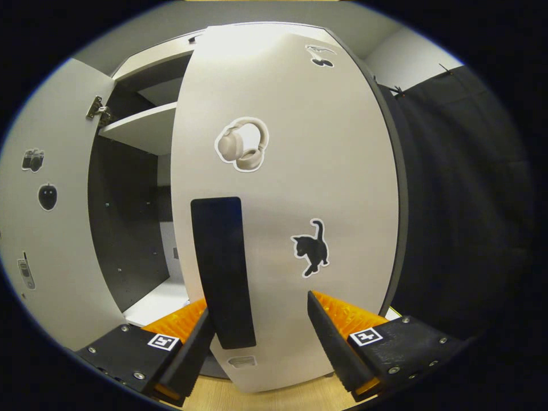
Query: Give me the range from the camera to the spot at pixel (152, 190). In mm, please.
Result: About 473 mm.
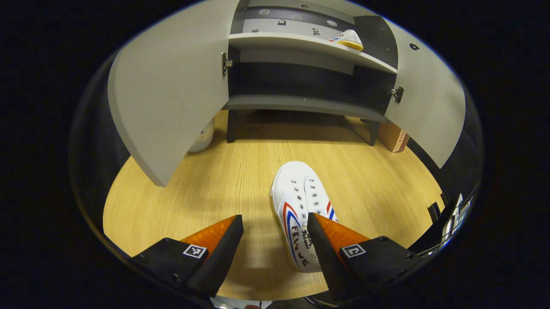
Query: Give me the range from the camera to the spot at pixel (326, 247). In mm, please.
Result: About 78 mm.
